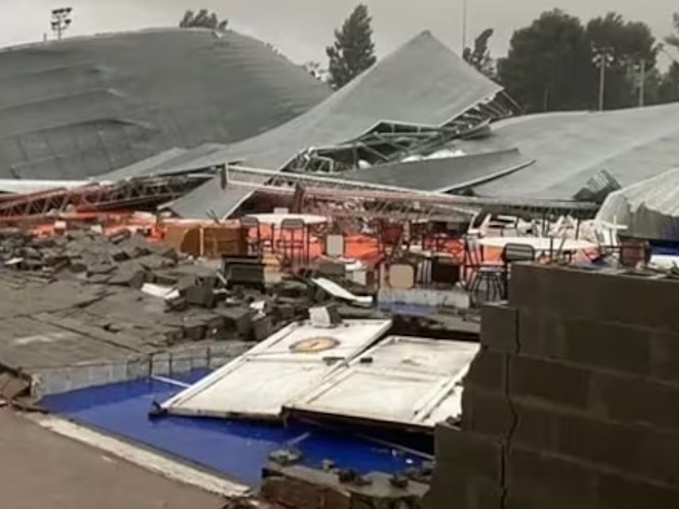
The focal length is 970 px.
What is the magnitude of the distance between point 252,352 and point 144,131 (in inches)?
1027

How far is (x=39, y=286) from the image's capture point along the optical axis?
1175 cm

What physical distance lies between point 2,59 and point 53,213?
39.5 ft

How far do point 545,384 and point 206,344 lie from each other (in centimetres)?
539

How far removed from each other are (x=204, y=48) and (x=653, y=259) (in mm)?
26914

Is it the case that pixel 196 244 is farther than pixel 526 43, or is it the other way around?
pixel 526 43

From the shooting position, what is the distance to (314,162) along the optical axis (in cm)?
2622

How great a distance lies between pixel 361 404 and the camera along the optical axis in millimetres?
6485

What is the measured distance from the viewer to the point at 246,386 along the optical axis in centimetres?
727

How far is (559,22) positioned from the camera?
62654 millimetres

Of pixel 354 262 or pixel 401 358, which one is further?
pixel 354 262

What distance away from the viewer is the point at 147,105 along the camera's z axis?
3365cm

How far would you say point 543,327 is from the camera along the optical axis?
12.1 ft

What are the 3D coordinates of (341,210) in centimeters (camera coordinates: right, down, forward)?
(4, -92, 2021)

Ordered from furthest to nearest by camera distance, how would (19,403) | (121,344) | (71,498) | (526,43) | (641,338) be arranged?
(526,43)
(121,344)
(19,403)
(71,498)
(641,338)

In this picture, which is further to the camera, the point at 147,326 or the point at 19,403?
the point at 147,326

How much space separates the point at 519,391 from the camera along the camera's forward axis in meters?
3.79

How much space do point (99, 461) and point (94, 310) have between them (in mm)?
4438

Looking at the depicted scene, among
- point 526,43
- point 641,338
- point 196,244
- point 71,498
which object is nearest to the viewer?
point 641,338

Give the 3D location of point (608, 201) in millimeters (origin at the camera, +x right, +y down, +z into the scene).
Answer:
(5058, -1008, 18679)

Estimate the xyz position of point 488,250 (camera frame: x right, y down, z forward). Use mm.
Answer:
(2232, -60, 14809)

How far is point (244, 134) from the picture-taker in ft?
116

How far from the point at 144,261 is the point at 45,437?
6.72 m
